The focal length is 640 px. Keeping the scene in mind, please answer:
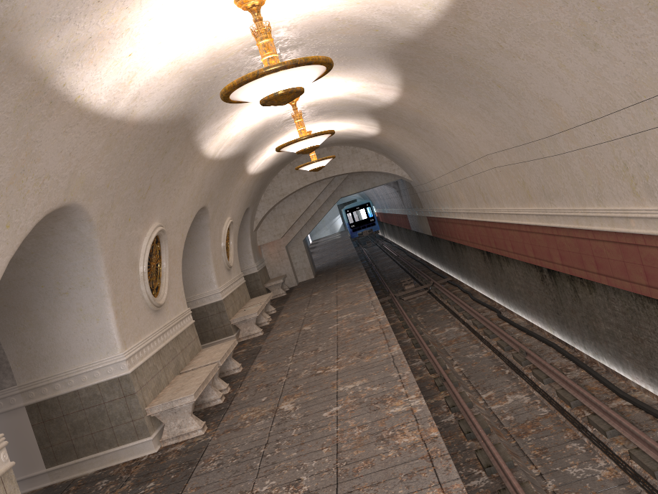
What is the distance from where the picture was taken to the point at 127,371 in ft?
24.4

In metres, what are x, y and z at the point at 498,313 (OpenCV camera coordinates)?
(3.45, 1.35, 12.97)

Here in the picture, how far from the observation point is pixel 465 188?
1309cm

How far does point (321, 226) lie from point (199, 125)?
162 feet

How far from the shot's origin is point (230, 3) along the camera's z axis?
5.38 m

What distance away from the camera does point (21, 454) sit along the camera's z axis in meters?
7.51

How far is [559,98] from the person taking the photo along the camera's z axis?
6233 millimetres

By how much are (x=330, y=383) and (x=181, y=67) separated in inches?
165

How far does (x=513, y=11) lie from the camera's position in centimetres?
523

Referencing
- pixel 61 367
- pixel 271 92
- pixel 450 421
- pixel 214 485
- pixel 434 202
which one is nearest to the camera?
pixel 271 92

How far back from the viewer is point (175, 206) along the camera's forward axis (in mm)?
9756

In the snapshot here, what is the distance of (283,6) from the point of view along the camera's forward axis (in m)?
5.87

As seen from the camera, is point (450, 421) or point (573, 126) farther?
point (450, 421)

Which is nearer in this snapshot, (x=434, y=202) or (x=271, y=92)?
(x=271, y=92)

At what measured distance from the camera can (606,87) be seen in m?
5.28

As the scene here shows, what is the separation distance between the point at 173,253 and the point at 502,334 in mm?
5743

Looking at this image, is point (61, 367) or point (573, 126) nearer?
point (573, 126)

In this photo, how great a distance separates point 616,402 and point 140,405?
5.52 m

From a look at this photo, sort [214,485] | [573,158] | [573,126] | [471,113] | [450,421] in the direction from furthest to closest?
[471,113], [450,421], [573,158], [573,126], [214,485]

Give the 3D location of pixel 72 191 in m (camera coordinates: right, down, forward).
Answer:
(-2.36, -0.51, 5.85)

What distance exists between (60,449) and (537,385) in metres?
6.15

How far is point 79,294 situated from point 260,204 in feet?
41.7

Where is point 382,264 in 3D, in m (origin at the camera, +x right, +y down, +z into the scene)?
(2.59, 0.84, 30.60)
